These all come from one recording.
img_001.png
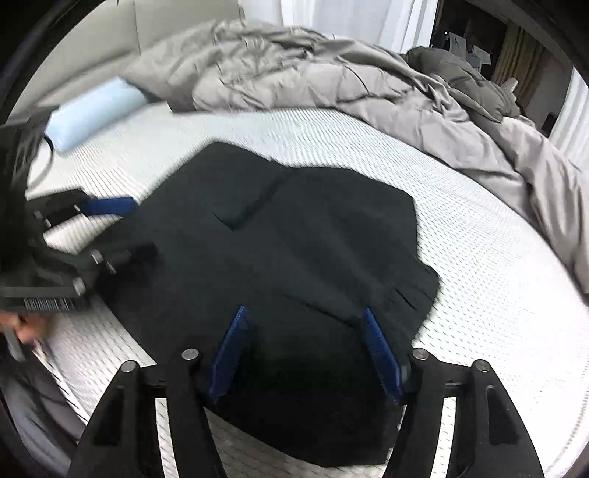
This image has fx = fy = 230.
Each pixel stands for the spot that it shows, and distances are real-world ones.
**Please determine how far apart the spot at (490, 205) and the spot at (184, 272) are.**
Roughly 50.3 centimeters.

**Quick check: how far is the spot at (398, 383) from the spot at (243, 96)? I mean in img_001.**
Roughly 64.3 centimeters.

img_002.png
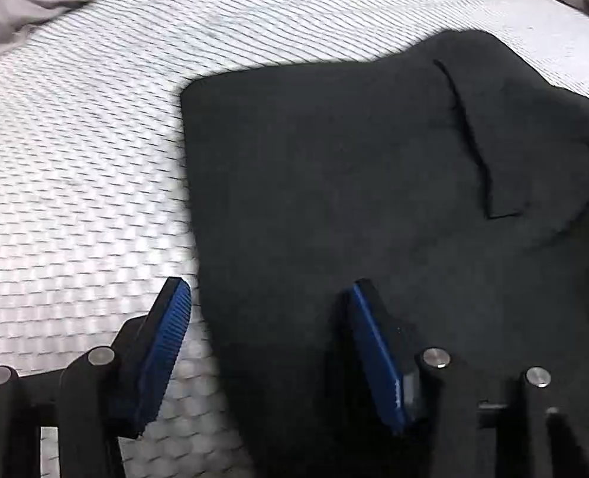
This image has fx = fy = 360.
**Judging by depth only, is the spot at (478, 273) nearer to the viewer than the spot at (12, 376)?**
no

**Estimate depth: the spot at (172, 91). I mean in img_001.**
Roughly 53.0 centimeters.

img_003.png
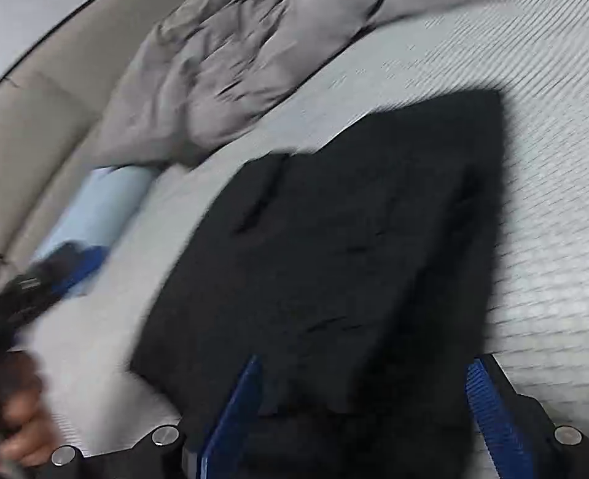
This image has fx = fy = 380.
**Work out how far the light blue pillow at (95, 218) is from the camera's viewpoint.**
Around 93.7 centimeters.

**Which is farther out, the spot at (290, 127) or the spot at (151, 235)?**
The spot at (151, 235) sits farther back.

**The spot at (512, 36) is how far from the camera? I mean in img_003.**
Roughly 26.4 centimeters from the viewpoint.

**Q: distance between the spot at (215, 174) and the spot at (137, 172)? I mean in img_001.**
19.3 centimeters

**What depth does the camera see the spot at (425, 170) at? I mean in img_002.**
That's 17.2 centimeters.

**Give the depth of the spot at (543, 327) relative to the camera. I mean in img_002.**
It's 13.7 centimeters away.

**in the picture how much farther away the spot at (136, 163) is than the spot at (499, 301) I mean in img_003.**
It's 86.7 centimeters farther away.

